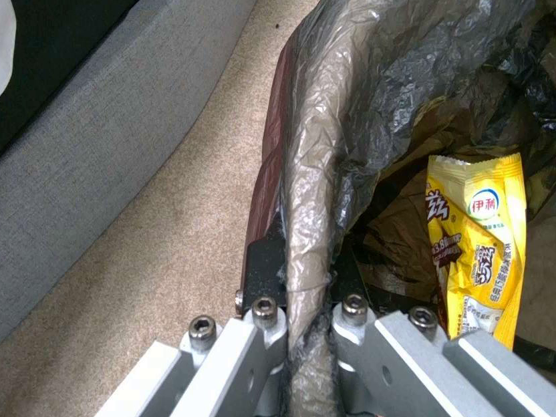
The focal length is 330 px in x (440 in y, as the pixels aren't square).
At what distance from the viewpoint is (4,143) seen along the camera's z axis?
14.01 inches

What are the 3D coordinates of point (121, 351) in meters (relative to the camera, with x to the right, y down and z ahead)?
(-0.220, 0.151, 0.448)

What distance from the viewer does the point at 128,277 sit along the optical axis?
493 millimetres

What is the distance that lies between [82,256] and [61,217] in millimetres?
75

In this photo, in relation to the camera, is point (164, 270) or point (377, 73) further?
point (164, 270)

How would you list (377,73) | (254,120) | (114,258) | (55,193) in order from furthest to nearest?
(254,120) → (114,258) → (55,193) → (377,73)

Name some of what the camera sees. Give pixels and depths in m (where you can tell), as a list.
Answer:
- black liner (415, 63): 0.141 m
- yellow snack wrapper (478, 243)

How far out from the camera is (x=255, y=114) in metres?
0.617

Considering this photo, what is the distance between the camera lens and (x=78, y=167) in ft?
1.453

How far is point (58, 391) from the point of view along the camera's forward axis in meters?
0.432

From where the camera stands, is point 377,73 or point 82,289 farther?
point 82,289

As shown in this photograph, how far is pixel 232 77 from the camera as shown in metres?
0.665

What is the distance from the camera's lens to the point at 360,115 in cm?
13.1

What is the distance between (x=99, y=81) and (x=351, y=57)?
406 millimetres

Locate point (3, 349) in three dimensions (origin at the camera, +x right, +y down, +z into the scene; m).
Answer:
(-0.400, 0.154, 0.457)

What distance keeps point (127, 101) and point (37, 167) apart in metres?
0.135

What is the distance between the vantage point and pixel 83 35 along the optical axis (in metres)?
0.397

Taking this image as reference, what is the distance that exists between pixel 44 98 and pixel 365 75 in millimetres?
406
